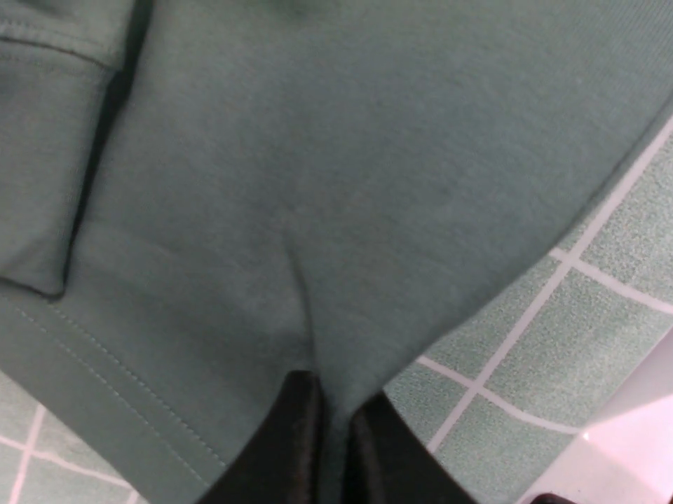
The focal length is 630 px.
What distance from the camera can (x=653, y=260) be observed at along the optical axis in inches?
6.69

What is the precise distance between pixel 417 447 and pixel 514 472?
0.13m

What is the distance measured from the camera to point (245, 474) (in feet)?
0.26

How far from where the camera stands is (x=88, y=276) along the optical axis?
167mm

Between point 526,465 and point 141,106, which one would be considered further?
point 526,465

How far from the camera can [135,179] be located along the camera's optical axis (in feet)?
0.52

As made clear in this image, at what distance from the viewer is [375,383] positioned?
0.350 ft

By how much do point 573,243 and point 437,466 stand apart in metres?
0.10

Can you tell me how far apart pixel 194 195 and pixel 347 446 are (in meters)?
0.08

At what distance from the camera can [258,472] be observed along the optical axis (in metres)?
0.08

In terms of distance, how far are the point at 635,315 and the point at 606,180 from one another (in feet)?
0.16

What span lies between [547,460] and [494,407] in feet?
0.09

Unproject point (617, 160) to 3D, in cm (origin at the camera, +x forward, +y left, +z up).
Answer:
(14.6, -6.3, 2.1)

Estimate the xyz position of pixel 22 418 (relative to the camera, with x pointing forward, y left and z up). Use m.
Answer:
(0.204, 0.102, -0.055)

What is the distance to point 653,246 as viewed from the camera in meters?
0.17

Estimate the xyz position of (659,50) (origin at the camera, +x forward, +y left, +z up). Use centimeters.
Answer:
(13.9, -6.9, 4.3)

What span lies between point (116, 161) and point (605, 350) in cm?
14.3

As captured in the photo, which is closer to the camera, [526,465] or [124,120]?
[124,120]

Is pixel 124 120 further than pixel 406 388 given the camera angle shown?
No

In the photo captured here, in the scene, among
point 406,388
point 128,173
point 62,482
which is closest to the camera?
point 128,173

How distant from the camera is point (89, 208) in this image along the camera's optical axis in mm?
162

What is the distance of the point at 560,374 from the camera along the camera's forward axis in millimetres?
188

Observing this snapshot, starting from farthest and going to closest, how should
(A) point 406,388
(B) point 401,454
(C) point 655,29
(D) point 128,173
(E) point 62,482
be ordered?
(E) point 62,482 → (A) point 406,388 → (D) point 128,173 → (C) point 655,29 → (B) point 401,454
